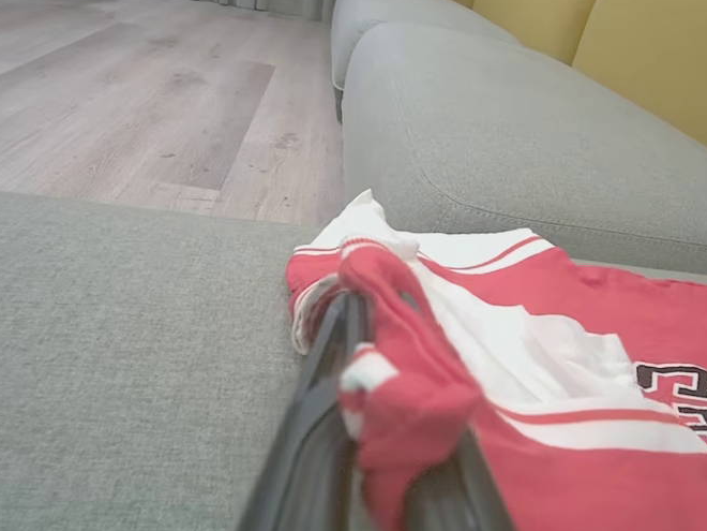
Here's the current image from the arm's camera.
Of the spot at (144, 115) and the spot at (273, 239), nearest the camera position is the spot at (273, 239).
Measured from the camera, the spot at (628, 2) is 1.23 m away.
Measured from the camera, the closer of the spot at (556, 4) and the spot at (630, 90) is the spot at (630, 90).
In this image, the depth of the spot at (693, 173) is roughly 0.63 m.
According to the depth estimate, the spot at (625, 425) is 0.17 m from the camera.
